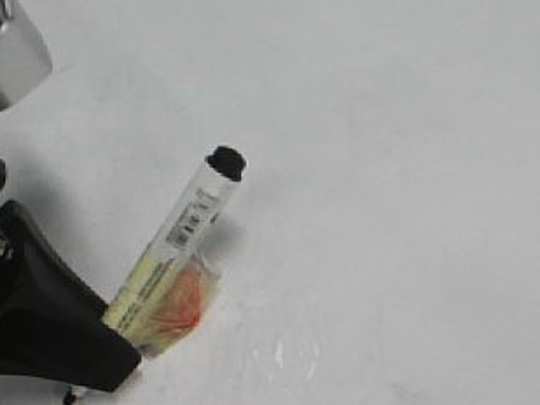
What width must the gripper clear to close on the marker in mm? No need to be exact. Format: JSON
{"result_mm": 17}
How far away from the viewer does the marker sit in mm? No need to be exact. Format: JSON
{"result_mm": 340}
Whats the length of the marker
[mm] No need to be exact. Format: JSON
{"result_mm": 86}
